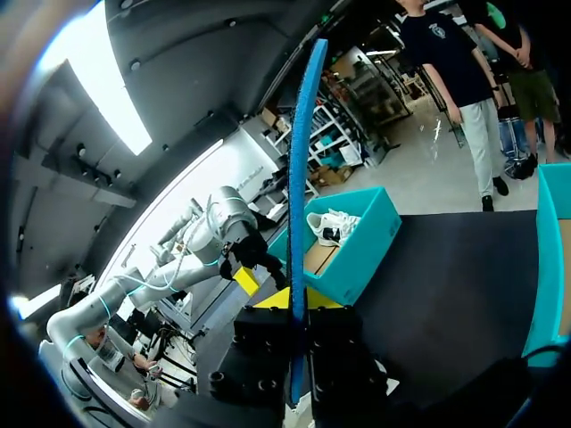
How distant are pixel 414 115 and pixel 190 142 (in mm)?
5680

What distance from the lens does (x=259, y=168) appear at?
4526 millimetres

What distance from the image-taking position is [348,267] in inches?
15.58

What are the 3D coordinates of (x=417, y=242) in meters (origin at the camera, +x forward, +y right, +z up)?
(0.412, 0.301, -0.058)

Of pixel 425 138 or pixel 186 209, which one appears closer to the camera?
pixel 186 209

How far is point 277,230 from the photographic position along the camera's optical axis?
132.5cm

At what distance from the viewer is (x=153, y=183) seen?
11.410ft

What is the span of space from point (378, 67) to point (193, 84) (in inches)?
171.73

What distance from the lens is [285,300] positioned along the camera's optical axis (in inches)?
3.70

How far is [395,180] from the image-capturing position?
7.209 feet

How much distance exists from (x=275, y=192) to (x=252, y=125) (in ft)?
7.815

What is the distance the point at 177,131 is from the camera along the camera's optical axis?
3.391 meters

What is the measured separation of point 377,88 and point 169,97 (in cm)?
468.6

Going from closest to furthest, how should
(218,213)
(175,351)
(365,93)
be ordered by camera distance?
(218,213) < (175,351) < (365,93)

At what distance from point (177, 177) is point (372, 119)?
14.689 ft

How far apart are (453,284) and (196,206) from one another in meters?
1.707

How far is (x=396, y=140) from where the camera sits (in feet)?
10.293

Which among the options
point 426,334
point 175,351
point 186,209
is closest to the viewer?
point 426,334

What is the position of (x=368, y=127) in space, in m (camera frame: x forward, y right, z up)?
(2.896, 1.215, 1.645)

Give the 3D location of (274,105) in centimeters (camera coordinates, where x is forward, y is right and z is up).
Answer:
(400.7, -62.8, 281.9)

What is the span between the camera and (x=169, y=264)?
490 mm

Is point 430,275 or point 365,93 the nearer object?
point 430,275

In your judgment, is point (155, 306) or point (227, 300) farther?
point (155, 306)
